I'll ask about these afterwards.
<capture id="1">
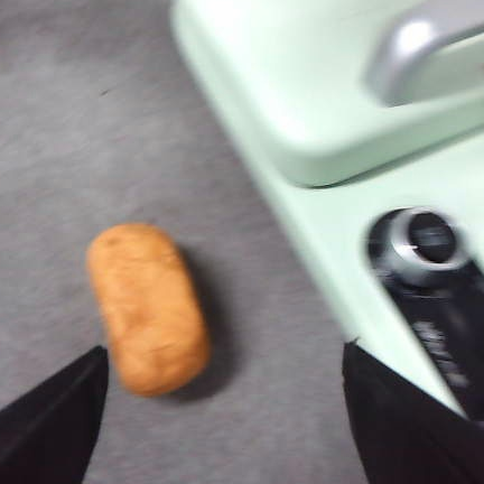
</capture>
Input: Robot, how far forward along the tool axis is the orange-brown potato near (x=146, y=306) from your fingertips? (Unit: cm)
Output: 10.8 centimetres
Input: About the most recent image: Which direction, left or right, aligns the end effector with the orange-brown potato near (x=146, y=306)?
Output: Left
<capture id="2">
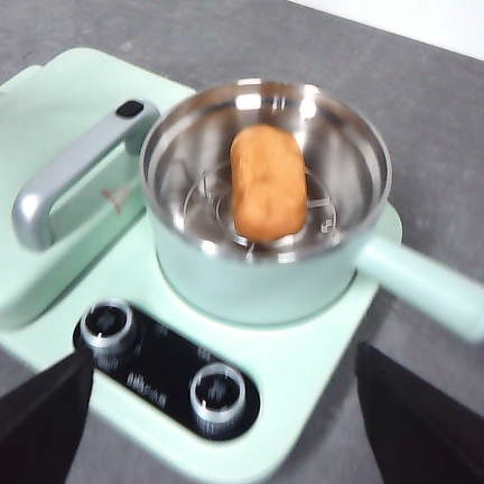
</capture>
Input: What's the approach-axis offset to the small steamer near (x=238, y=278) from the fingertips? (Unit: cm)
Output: 16.1 centimetres
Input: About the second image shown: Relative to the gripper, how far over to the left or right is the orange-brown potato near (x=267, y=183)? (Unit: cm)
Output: Right by 2.6 centimetres
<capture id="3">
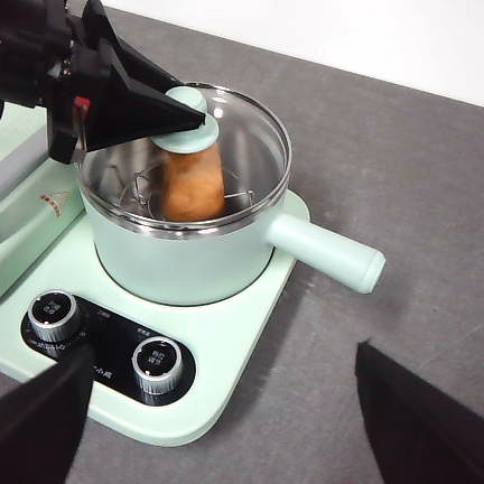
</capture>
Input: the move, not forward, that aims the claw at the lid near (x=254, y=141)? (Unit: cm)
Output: Right by 2.4 centimetres, up by 0.1 centimetres
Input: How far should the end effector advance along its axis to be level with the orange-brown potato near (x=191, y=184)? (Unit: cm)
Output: 24.7 centimetres
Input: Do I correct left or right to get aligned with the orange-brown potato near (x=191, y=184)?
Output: Left
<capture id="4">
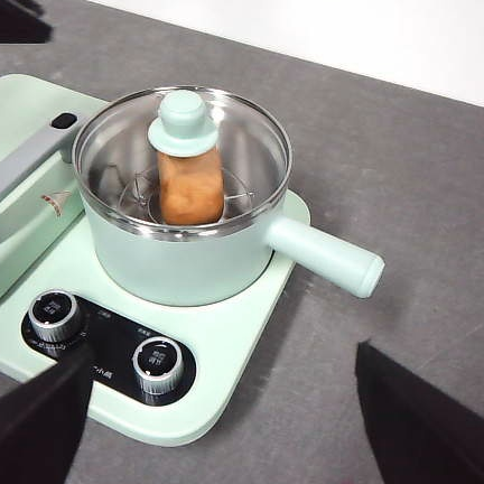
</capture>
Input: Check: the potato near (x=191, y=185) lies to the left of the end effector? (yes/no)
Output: Yes
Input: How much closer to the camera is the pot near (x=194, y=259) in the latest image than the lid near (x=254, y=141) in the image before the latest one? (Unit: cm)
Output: 5.5 centimetres
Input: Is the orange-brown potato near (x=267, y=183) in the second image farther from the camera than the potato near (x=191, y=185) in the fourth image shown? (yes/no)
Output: No
